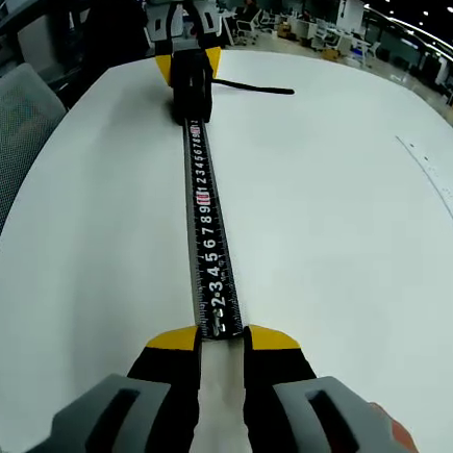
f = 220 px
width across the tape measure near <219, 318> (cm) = 2.5
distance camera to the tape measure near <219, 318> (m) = 0.119
